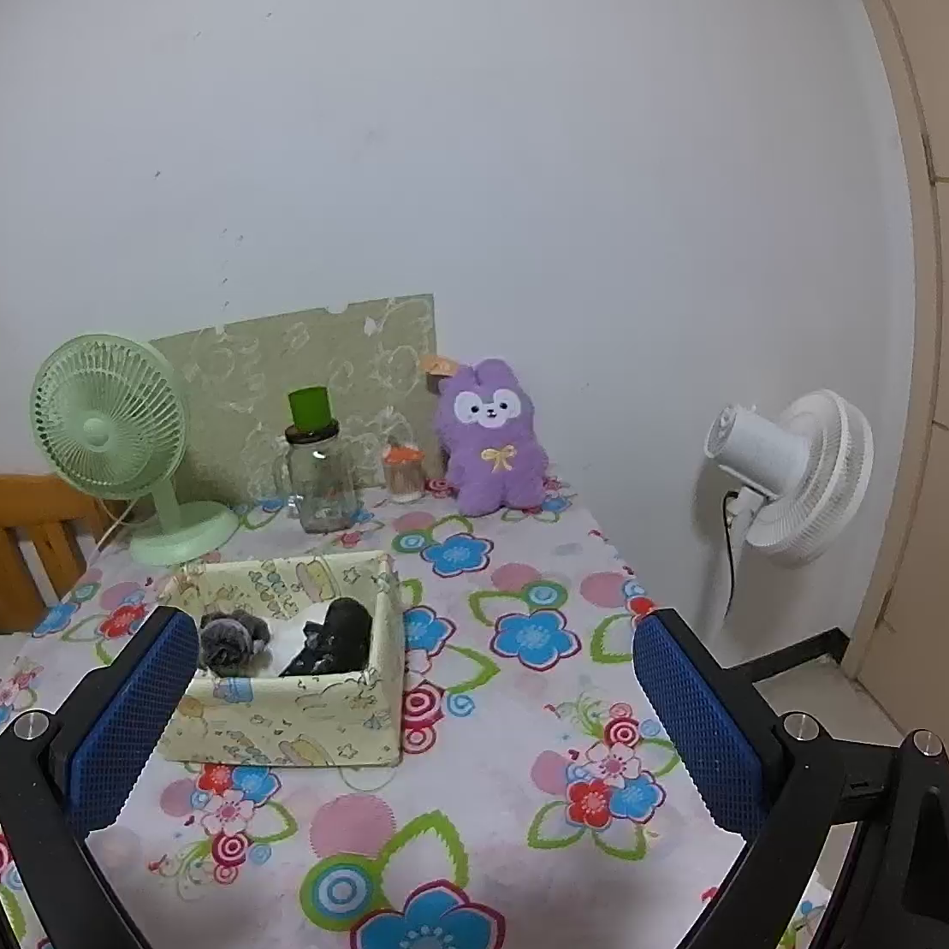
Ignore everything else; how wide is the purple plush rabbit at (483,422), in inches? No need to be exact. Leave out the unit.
5
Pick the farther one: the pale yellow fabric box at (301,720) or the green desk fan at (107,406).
green desk fan
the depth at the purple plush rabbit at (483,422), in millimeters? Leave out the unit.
688
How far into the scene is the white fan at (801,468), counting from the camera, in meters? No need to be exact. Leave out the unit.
0.63
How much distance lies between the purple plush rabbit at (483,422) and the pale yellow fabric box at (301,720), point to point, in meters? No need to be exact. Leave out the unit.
0.47
